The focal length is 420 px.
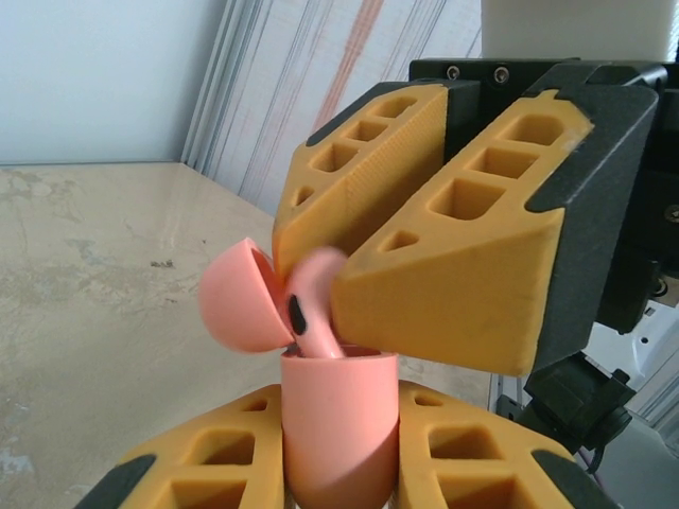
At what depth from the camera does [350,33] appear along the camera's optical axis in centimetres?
75.2

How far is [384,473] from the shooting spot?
68 millimetres

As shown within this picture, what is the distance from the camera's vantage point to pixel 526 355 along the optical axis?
7.4 cm

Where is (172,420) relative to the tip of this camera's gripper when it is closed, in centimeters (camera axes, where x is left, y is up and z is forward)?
(13.1, -10.1, 23.6)

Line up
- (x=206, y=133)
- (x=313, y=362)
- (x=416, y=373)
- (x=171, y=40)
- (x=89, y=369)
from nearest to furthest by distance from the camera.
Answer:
(x=313, y=362) < (x=89, y=369) < (x=416, y=373) < (x=171, y=40) < (x=206, y=133)

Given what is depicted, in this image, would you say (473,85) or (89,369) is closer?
(473,85)

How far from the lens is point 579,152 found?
7.2 centimetres

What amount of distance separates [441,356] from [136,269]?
0.478 m

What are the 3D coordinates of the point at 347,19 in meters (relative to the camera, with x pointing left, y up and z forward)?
(-0.022, 0.424, 0.749)

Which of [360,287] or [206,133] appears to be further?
[206,133]

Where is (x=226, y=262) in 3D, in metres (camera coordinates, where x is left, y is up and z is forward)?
(0.019, -0.002, 0.072)

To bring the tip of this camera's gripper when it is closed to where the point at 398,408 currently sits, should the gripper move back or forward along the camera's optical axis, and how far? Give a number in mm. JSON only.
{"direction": "back", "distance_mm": 20}

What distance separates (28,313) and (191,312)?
0.485ft

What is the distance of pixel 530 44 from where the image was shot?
12.3 centimetres

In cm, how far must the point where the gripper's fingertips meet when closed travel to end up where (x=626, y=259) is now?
8.3

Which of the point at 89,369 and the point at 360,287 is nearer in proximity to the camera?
the point at 360,287

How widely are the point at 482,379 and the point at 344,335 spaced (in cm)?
58.8

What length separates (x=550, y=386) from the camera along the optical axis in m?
0.410

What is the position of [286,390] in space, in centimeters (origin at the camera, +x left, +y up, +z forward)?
(0.8, -2.3, 6.9)

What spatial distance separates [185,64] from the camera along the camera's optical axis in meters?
0.850

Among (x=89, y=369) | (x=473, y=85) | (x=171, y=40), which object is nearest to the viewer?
(x=473, y=85)

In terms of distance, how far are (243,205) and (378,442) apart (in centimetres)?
76.2

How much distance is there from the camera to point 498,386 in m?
0.593

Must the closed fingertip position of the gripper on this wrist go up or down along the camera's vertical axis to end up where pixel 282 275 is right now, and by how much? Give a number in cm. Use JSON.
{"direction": "up", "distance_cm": 3.0}

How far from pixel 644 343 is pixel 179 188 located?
70.2cm

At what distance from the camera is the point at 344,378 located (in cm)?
6.5
